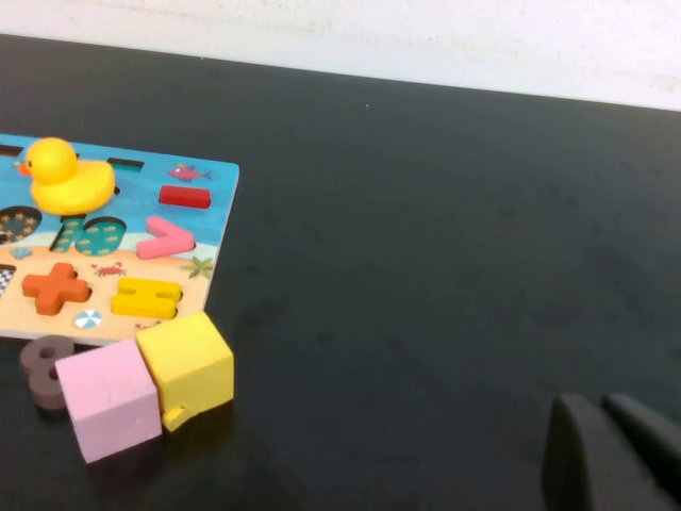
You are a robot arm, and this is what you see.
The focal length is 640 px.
depth from camera for the surface at [146, 223]
(Unit: cm) Roughly is fine.
40 centimetres.
Which is the closer of the two, the surface at [268, 272] or the surface at [421, 137]?
The surface at [268, 272].
The rubber duck near [66, 176] from the surface at [156, 80], distance in cm? Roughly is fine.
19 centimetres.
Can you see whether the rubber duck near [66, 176] or the surface at [410, 449] is farther from the camera?
The rubber duck near [66, 176].
Need depth of the surface at [526, 277] from the camera. (Unit: cm) Roughly is fine.
42 centimetres.
Check whether the distance from the camera to the surface at [156, 80] is below 100 centimetres. (Y/N)
Y.
Need depth of the surface at [577, 43] from the camera. (Unit: cm) Roughly is fine.
58 centimetres.
how far is it the surface at [526, 277] to the surface at [410, 449]
(Unit: cm) Roughly is fine.
16 centimetres.
